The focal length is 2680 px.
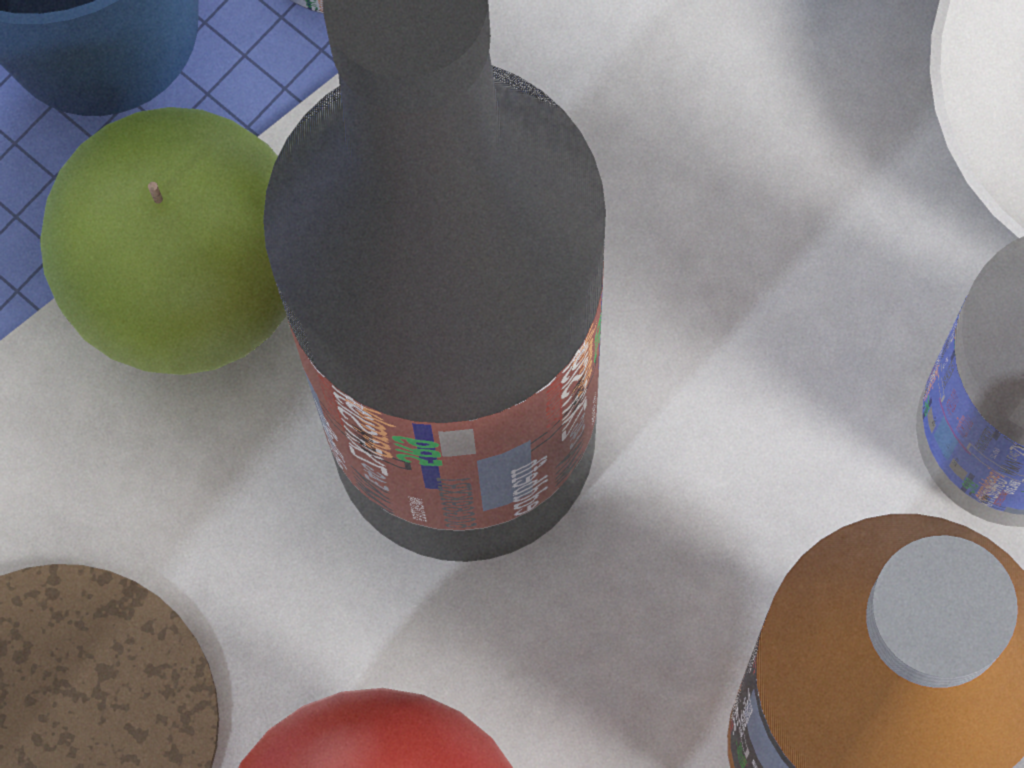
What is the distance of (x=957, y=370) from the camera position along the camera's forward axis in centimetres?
69.4

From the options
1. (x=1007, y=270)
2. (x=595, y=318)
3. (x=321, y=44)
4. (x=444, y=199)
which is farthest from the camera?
(x=321, y=44)

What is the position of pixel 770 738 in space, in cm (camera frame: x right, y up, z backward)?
(6.1, -8.4, -63.6)

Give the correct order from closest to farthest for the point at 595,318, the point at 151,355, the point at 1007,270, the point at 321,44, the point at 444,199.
the point at 444,199 < the point at 595,318 < the point at 1007,270 < the point at 151,355 < the point at 321,44

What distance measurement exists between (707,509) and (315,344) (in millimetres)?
201

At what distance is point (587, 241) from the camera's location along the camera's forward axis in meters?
0.585

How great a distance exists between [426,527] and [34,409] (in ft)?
0.427

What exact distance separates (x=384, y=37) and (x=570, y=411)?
199 millimetres

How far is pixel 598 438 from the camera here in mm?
772

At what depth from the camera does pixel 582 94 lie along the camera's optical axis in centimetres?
80.2

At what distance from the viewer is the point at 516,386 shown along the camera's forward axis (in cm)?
60.6

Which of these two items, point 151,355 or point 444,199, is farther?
point 151,355

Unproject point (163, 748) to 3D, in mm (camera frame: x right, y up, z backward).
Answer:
(-97, -101, -746)

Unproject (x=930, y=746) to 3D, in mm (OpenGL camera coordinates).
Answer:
(92, -80, -591)

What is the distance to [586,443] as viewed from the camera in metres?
0.725

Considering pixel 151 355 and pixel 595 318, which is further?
pixel 151 355

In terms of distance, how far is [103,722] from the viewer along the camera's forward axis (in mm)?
748

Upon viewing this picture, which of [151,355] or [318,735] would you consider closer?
[318,735]

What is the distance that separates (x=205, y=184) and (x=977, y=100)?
0.229 metres

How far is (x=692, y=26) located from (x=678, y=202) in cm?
5.6

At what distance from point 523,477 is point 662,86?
6.55 inches

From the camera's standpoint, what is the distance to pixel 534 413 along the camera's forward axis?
63.6cm

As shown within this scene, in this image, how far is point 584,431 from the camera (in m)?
0.707
